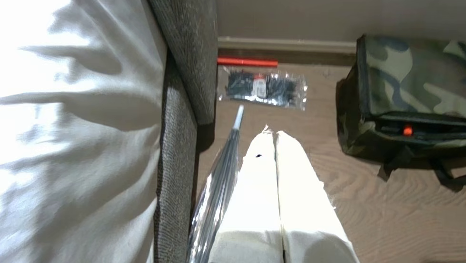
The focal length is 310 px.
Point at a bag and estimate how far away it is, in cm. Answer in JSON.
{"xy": [431, 96], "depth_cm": 60.1}
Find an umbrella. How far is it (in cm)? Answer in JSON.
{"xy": [217, 190], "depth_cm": 69.6}
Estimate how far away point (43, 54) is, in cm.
18.4
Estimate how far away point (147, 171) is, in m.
0.33
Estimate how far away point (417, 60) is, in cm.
61.9
